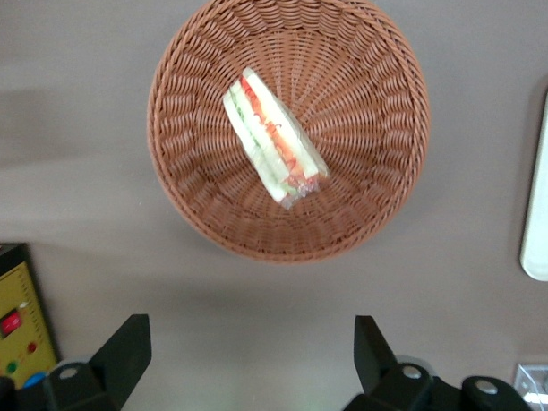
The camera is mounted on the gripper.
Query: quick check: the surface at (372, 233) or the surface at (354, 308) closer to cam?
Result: The surface at (372, 233)
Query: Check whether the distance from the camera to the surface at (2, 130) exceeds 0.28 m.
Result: Yes
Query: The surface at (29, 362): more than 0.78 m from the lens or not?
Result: No
